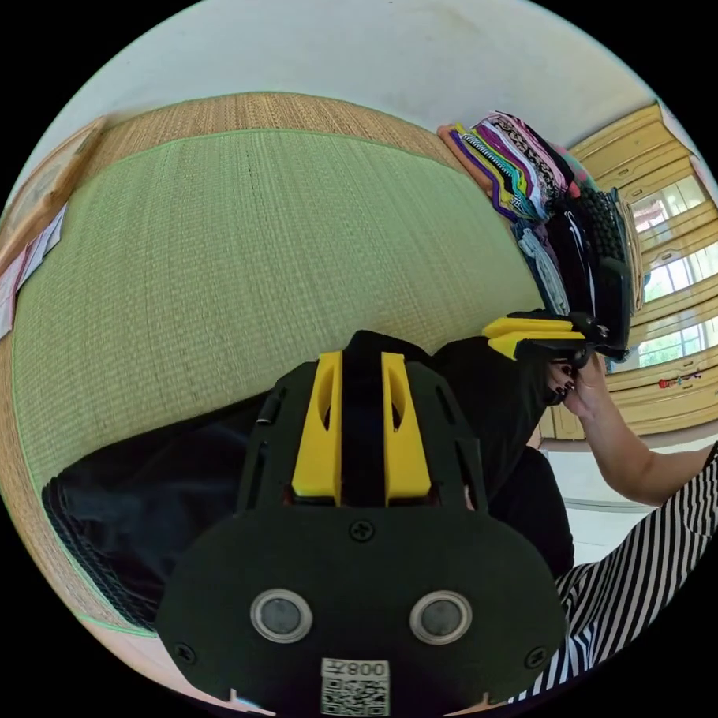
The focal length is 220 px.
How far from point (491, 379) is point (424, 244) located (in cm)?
31.8

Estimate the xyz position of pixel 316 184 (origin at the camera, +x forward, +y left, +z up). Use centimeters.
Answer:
(35.5, 8.4, 34.5)

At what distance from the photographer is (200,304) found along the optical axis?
24.3 cm

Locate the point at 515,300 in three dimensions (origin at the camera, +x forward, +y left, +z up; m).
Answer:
(0.571, -0.483, 0.184)

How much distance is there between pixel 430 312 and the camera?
40.0cm

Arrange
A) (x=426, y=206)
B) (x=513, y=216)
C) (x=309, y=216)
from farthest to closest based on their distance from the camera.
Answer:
(x=513, y=216), (x=426, y=206), (x=309, y=216)

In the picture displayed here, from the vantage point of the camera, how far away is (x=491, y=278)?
53.2 centimetres

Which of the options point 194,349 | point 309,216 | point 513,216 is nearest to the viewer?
point 194,349

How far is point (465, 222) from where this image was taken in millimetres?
547

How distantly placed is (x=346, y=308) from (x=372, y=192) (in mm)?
304

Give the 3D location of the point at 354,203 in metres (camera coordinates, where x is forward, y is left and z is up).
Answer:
(0.383, 0.009, 0.312)

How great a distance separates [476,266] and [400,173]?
330 millimetres

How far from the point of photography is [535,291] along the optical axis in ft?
2.230

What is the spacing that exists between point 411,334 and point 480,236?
481 mm

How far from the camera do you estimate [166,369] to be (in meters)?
0.211

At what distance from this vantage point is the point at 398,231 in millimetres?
414

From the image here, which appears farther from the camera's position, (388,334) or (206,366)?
(388,334)

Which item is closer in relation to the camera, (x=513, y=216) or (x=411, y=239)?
(x=411, y=239)

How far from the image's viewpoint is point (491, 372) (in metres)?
0.379

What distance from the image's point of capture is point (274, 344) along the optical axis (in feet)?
0.910

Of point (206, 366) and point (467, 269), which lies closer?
point (206, 366)

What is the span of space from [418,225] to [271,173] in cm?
33.3

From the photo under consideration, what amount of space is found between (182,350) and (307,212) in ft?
0.976
